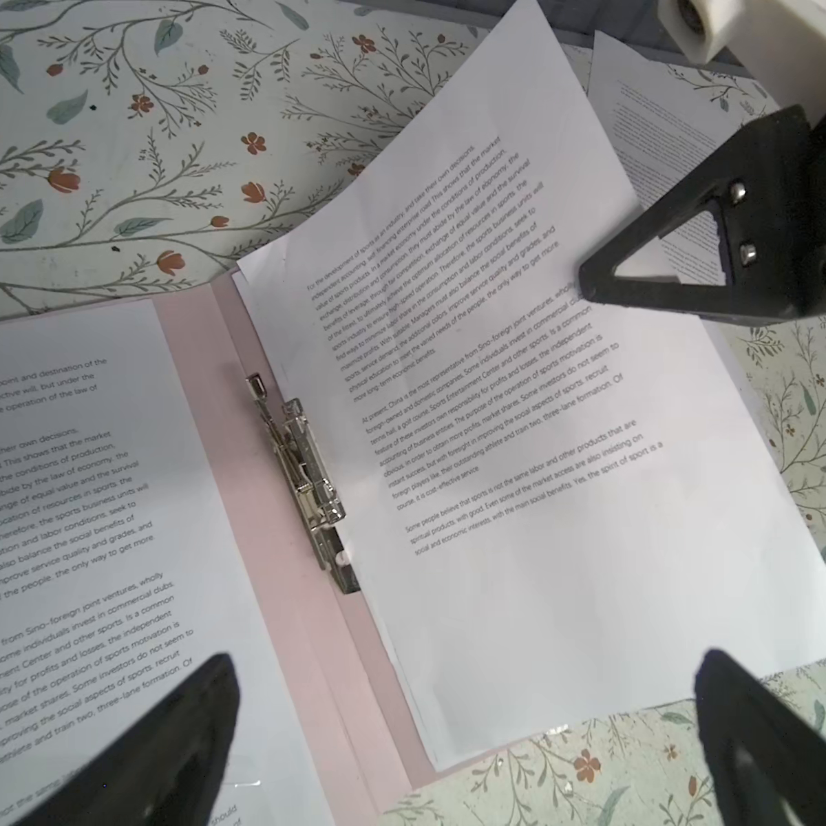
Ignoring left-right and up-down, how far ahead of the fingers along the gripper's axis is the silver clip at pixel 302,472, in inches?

about 7in

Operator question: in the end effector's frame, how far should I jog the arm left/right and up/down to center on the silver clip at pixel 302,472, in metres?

left: 0.09m, then down: 0.06m

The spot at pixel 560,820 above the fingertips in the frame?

no

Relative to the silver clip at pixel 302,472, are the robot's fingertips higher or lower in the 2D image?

lower

